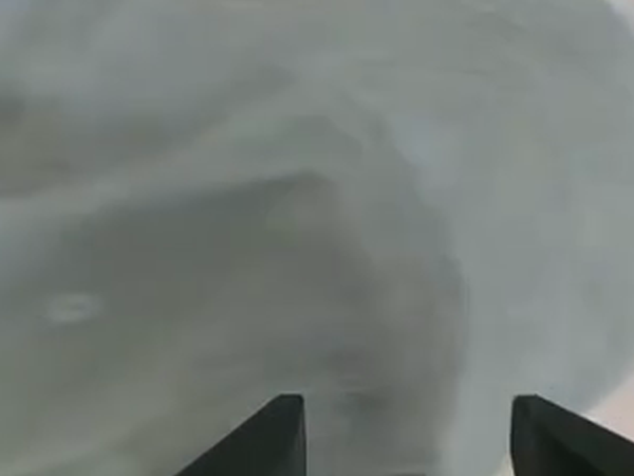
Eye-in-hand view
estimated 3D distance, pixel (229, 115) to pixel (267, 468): 8.2 centimeters.
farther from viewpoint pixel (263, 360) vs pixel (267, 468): Pixel (263, 360).
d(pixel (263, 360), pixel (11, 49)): 7.8 centimeters.
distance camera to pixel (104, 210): 13.3 centimeters.
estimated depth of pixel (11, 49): 13.0 centimeters.
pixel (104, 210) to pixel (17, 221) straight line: 1.5 centimeters.
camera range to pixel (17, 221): 12.9 centimeters.
